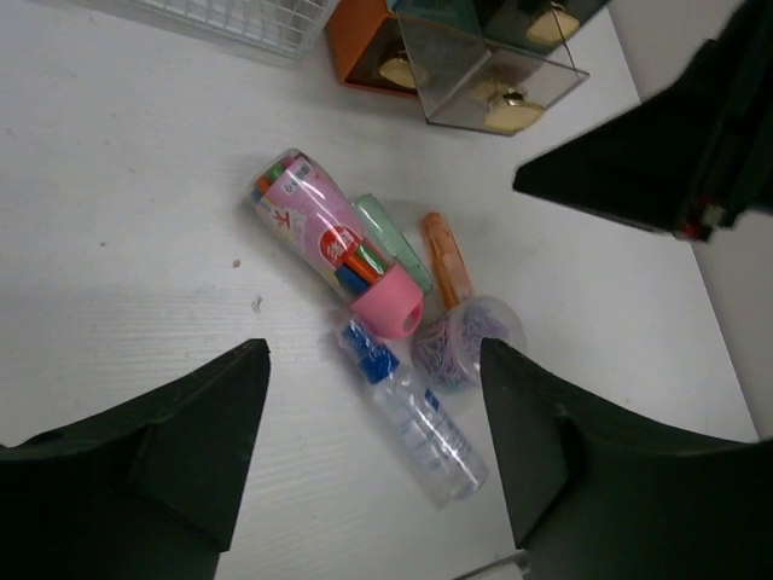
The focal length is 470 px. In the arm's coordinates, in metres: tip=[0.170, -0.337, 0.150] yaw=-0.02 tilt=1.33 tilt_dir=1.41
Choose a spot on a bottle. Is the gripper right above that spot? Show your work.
Bottle: pixel (454, 470)
Where the gripper would land: (248, 413)
Offset right in the image ≈ 0.123 m
Offset up in the image ≈ -0.029 m
Image right, in the arm's axes = (cos(yaw), sin(yaw)) = (cos(-0.02), sin(-0.02)) = (1.000, -0.020)
Image up, in the arm's axes = (-sin(yaw), cos(yaw)) = (0.020, 1.000)
Move = offset right × image right + offset up × image up = 0.123 × (1.000, -0.020) + (-0.029) × (0.020, 1.000) = (0.122, -0.031) m
New position = tip + move = (0.170, -0.337) + (0.122, -0.031) = (0.292, -0.368) m
Distance to move = √(0.122² + (-0.031)²) = 0.126 m
Lined up (within 0.02 m)? 0.126 ≥ 0.02, so no
